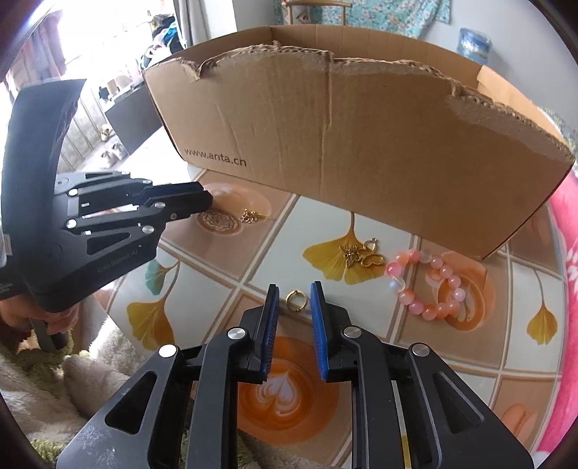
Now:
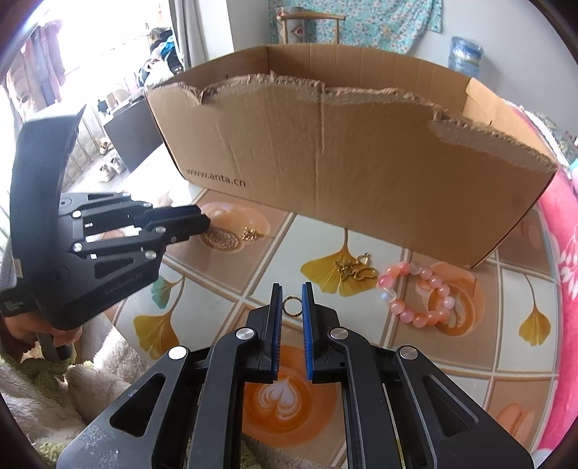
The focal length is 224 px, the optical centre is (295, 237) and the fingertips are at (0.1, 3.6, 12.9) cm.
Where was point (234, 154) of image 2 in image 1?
[235, 131]
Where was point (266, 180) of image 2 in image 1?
[268, 158]
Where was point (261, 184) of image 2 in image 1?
[262, 164]
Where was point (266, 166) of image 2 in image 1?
[268, 144]
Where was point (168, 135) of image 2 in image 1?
[165, 113]
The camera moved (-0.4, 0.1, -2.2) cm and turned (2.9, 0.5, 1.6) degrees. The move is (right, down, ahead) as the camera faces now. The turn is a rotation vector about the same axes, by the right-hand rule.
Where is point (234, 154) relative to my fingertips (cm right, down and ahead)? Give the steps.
Same point in image 1: (235, 131)
Lens distortion: too large to triangulate
Depth by eye ≈ 15.3 cm
Right of the camera ≈ -4.4 cm
Down from the camera ≈ -6.1 cm
From the fingertips = (right, down, depth) - fingertips = (-4.4, -6.1, 15.3) - (0.1, 3.6, 12.9) = (-4.5, -9.7, 2.4) cm
Would closing now pinch that exact spot? no
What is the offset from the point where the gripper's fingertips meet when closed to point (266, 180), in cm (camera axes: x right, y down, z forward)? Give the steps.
Same point in image 1: (268, 158)
Lens distortion: small
Without the rotation = (268, 158) rotated by (-2.9, -0.5, -1.6) degrees = (264, 171)
Parallax in y = 171 - 180 = -9 px, too small to triangulate
Depth by eye ≈ 16.5 cm
Right of the camera = (x - centre x) × depth / focal length = (266 - 295) × 16.5 / 224 = -2.1 cm
Down from the camera = (y - centre y) × depth / focal length = (180 - 237) × 16.5 / 224 = -4.2 cm
From the fingertips = (right, down, depth) - fingertips = (-2.1, -4.2, 16.5) - (0.1, 3.6, 12.9) = (-2.2, -7.8, 3.6) cm
Would closing now pinch that exact spot? no
